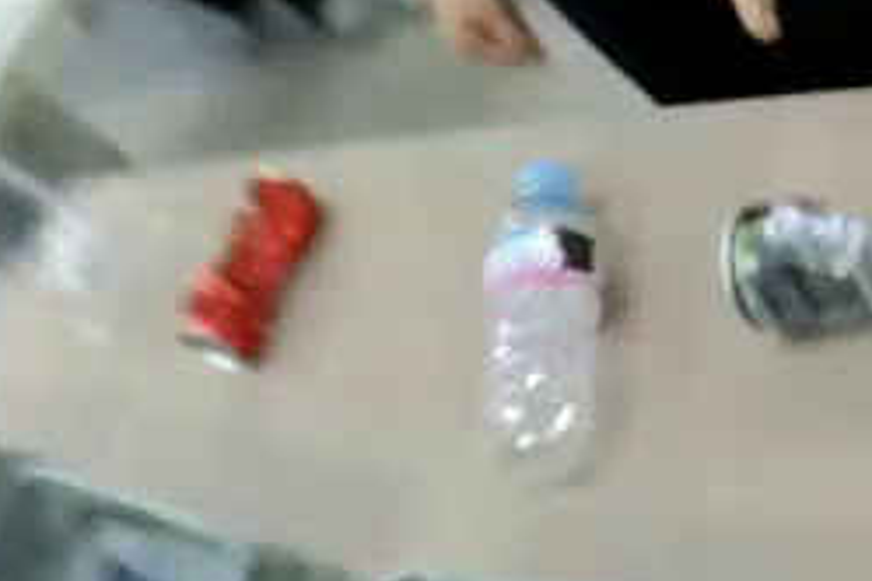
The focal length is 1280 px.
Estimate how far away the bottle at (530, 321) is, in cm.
58.5
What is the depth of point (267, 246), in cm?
80.0
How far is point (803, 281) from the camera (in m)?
0.49
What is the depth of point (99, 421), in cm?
91.2
